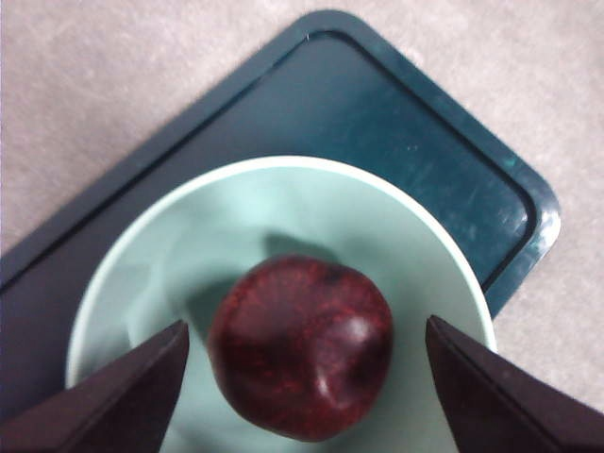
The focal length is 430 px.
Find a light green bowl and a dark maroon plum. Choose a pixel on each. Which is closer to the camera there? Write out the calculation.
Light green bowl: at (282, 188), depth ≈ 15.7 cm
Dark maroon plum: at (302, 349), depth ≈ 12.1 cm
Depths: 12.1 < 15.7
Closer: dark maroon plum
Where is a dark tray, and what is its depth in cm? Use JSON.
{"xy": [377, 105], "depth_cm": 21.2}
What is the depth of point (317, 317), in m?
0.124
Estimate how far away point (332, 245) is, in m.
0.182
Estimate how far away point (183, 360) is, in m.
0.119
